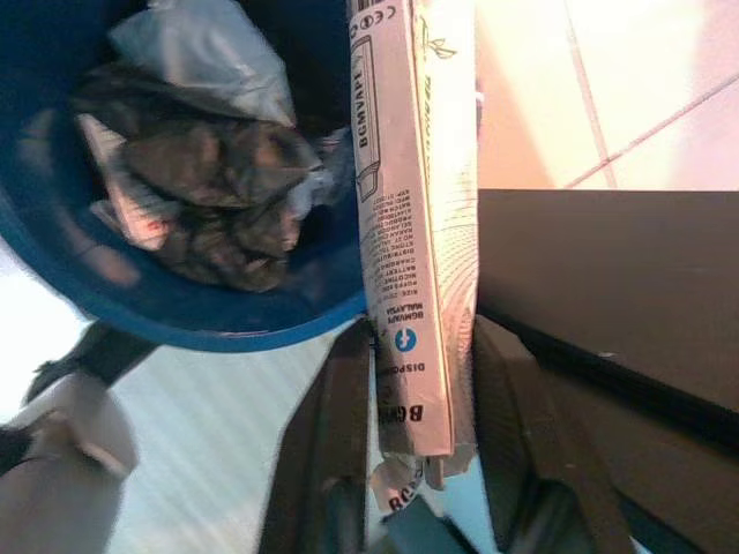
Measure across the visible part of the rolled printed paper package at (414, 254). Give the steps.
Real size ≈ 2.4 cm
Edges: (361, 256), (478, 253)
Size in the image = √((478 − 361)² + (256 − 253)²) = 117 px
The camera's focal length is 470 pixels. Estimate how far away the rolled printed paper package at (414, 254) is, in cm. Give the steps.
Depth = focal length × real size ÷ size in the image = 470 × 2.4 ÷ 117 = 9.6 cm
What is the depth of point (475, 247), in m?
0.096
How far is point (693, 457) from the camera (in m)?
0.143
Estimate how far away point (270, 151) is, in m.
0.369
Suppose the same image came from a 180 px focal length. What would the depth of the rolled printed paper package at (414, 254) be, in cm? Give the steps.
Depth = focal length × real size ÷ size in the image = 180 × 2.4 ÷ 117 = 3.7 cm
